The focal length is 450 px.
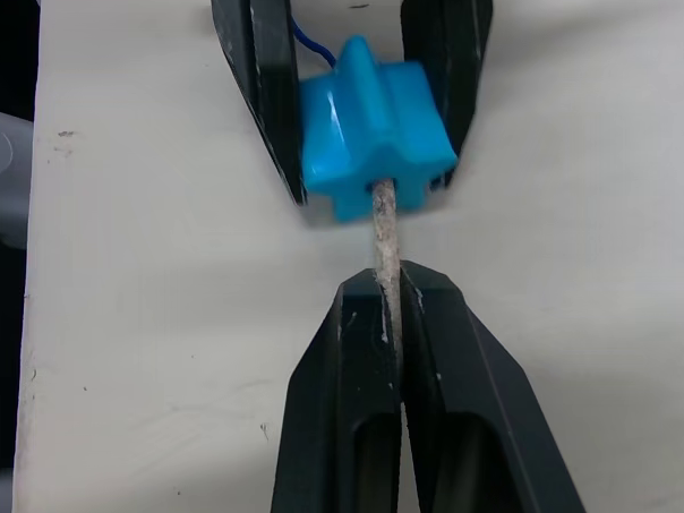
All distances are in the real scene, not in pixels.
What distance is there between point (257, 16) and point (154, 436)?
9.3 cm

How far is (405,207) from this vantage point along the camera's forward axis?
0.12 metres

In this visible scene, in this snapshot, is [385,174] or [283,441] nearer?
[283,441]

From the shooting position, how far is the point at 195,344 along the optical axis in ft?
0.34

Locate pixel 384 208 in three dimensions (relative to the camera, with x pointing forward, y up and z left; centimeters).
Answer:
(10.0, 1.1, -1.0)

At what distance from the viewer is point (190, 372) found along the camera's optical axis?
4.03 inches

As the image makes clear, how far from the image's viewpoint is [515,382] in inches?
2.60

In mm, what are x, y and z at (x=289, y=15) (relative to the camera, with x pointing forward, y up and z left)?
(94, 52, 11)

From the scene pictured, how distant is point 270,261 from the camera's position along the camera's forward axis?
0.377 feet

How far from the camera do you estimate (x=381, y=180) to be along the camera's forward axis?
102mm

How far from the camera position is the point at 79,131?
13.0cm

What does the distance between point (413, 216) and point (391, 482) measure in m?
0.07

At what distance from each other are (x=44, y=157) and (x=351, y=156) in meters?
0.09

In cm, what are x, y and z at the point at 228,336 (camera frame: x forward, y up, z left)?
(10.6, -1.9, 2.7)

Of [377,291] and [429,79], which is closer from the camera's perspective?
[377,291]

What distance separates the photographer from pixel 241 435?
0.10m

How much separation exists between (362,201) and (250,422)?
0.06 metres

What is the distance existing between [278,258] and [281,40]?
0.170ft

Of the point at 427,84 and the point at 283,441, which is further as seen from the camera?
the point at 427,84

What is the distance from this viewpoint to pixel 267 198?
4.71 inches
